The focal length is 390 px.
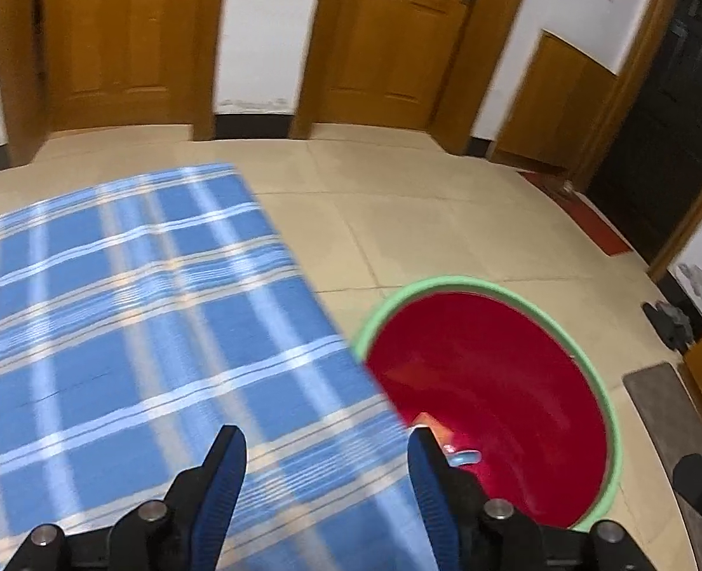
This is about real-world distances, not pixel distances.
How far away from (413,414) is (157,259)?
1.165 feet

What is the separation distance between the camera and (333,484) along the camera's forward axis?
0.177 metres

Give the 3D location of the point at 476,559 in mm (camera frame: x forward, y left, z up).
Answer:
(61, -26, -54)

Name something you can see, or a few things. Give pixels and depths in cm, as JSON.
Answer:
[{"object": "table", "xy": [81, 359], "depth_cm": 18.9}]

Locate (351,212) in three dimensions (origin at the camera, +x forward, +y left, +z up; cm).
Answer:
(139.3, -0.4, 26.5)

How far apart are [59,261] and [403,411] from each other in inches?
15.98

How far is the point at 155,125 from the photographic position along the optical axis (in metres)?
1.634

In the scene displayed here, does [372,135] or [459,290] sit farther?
[372,135]

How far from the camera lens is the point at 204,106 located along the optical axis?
1.481 metres

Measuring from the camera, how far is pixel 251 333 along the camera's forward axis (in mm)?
233

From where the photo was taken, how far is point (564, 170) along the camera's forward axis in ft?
7.731

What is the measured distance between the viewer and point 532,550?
0.059 meters

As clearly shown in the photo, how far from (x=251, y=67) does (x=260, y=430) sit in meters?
1.630

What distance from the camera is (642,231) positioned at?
6.501 feet

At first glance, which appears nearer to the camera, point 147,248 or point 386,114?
point 147,248

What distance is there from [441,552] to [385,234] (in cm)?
128.9

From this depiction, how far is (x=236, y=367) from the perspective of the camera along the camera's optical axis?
0.698 feet

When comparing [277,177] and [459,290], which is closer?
[459,290]
